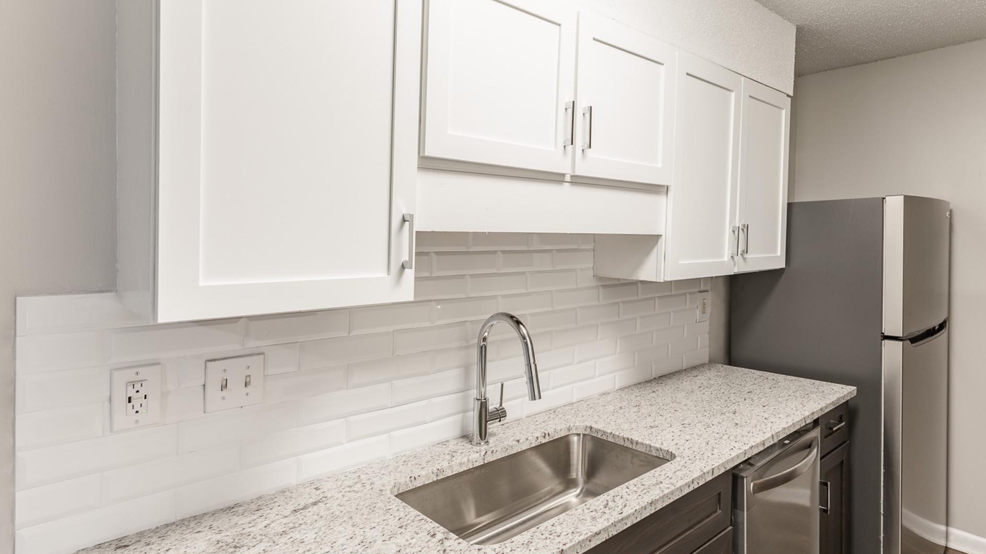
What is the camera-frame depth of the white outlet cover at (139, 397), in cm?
118.8
